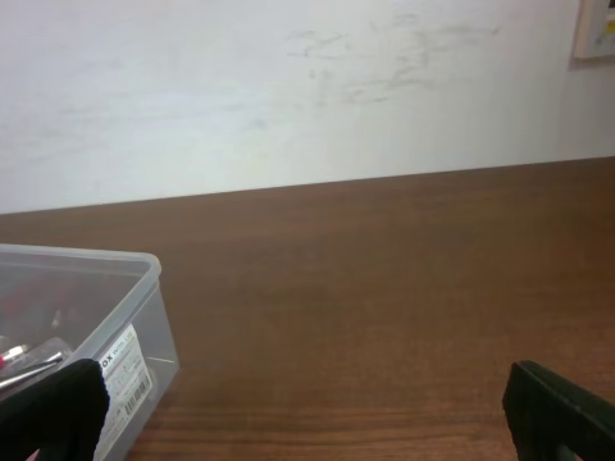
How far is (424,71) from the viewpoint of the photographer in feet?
1.753

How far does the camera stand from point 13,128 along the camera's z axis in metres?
0.585

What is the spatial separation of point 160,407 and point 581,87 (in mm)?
610

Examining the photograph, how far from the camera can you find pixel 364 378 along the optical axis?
0.994ft

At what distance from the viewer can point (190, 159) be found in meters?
0.603

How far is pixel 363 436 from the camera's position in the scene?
0.862 feet

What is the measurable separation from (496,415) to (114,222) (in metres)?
0.520

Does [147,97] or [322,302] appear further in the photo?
[147,97]

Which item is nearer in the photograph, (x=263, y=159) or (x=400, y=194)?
(x=400, y=194)

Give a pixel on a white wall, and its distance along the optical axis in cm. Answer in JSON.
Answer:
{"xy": [281, 91], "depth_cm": 55.1}

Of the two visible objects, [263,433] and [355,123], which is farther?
[355,123]

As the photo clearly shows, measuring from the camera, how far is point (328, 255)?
0.450 metres

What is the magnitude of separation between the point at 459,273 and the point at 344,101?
283mm

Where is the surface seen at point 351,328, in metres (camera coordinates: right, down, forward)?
(0.037, 0.082, 0.349)

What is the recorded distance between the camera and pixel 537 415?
0.273 feet

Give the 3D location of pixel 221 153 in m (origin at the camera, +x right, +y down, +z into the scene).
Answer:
(-0.125, -0.112, 0.598)

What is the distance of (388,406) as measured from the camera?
0.280m

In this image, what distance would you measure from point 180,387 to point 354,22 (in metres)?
0.449
